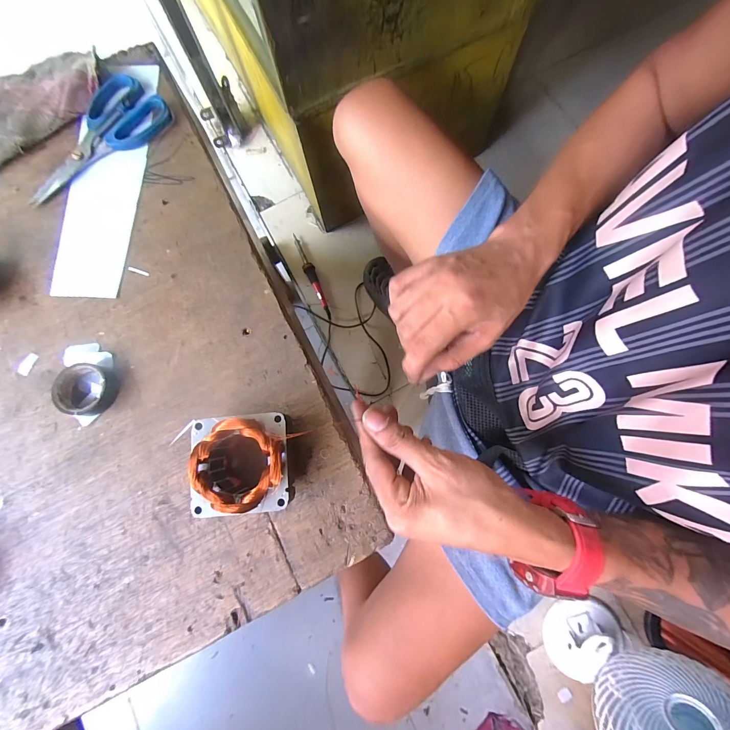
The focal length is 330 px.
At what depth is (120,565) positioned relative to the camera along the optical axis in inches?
11.11

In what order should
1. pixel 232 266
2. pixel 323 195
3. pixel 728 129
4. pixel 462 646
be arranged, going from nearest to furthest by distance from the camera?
pixel 728 129 → pixel 232 266 → pixel 462 646 → pixel 323 195

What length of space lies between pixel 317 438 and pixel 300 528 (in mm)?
77

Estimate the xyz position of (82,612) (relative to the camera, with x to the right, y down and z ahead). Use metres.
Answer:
(-0.236, 0.206, 0.275)

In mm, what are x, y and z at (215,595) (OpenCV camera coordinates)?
(-124, 192, 275)

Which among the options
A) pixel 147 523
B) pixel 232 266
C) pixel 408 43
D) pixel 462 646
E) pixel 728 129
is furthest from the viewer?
pixel 408 43

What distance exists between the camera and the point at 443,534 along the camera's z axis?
22.0 centimetres

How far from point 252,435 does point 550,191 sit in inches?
12.85

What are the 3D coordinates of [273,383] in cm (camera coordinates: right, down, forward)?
(-8.6, 1.7, 30.9)

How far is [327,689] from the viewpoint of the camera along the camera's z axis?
834 millimetres

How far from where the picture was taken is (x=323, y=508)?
0.942 feet

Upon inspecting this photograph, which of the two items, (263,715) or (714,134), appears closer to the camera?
(714,134)

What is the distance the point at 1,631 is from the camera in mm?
273

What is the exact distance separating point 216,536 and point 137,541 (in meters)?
0.069

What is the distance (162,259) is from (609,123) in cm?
44.6

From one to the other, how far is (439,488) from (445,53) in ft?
2.364

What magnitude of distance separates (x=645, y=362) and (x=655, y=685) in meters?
0.587

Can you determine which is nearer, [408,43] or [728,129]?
[728,129]

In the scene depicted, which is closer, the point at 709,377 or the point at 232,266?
the point at 709,377

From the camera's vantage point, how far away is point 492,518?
0.213m

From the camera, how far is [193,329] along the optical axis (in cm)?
32.2

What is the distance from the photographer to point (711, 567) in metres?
0.235

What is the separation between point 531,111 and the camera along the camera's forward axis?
90.6 cm
